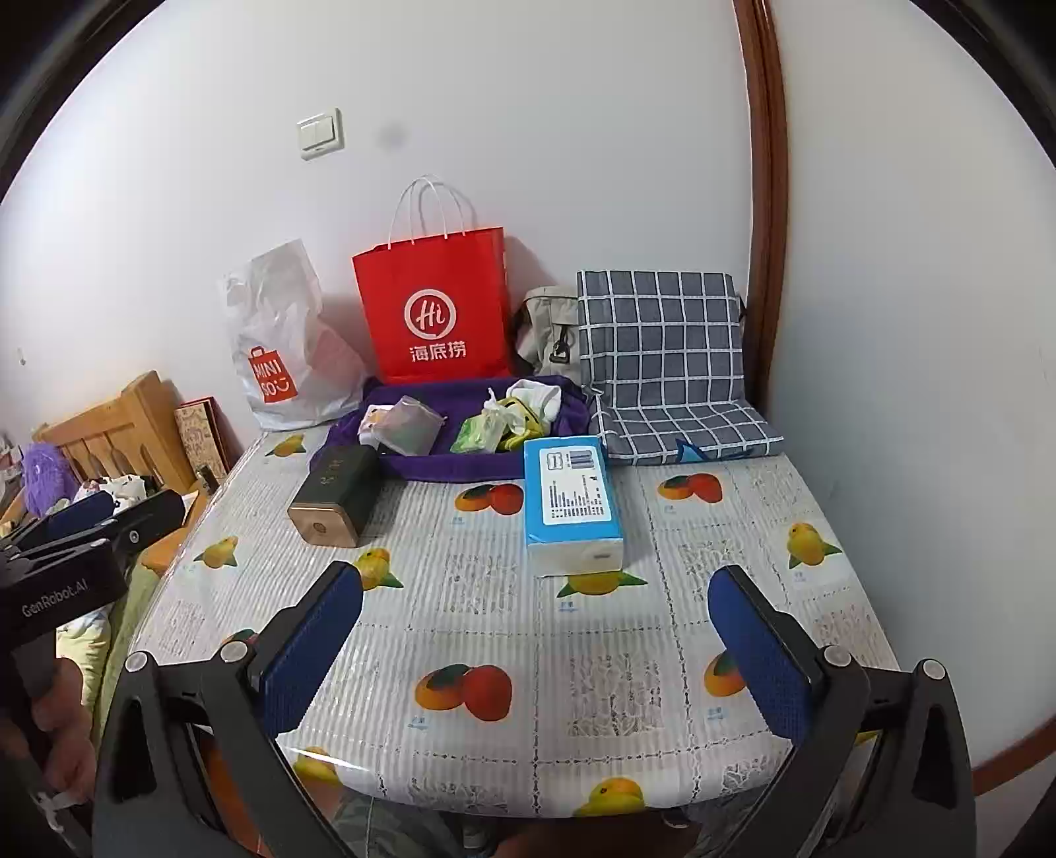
toward the red bag at pixel (434, 296), the camera-relative depth direction for the blue tissue pack: farther
Looking at the image, the blue tissue pack is positioned relative to the red bag at pixel (434, 296) in this vertical direction: down.
